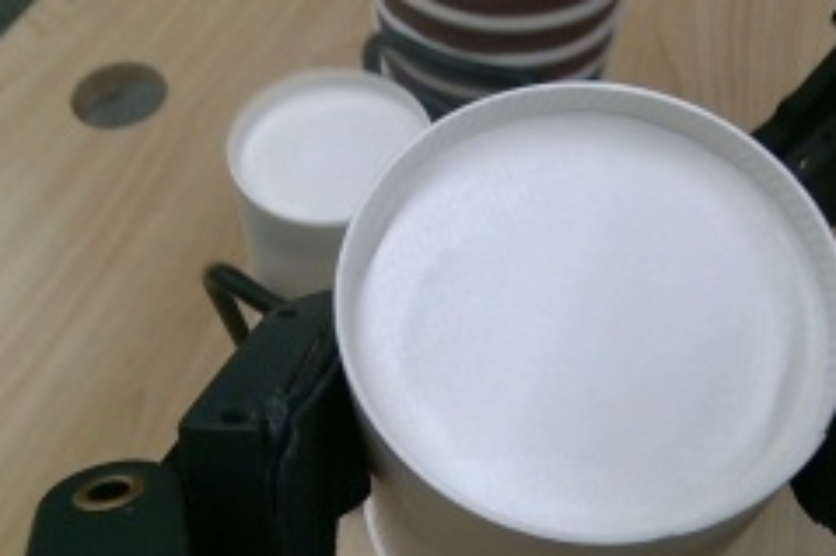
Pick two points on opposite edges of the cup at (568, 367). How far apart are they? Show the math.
True size ~ 5.1 cm
Endpoints: (369, 204), (750, 516)
Size in the image = sqrt((750 - 369)**2 + (516 - 204)**2) = 492 px
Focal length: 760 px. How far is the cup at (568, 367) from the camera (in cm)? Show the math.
Distance from the camera = focal length * true size / size in the image = 760 * 5.1 / 492 = 7.9 cm
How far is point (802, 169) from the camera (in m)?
0.23
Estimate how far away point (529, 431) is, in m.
0.07
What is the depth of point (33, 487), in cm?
29.9
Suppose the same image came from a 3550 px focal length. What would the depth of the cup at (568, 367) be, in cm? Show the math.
Distance from the camera = focal length * true size / size in the image = 3550 * 5.1 / 492 = 36.8 cm
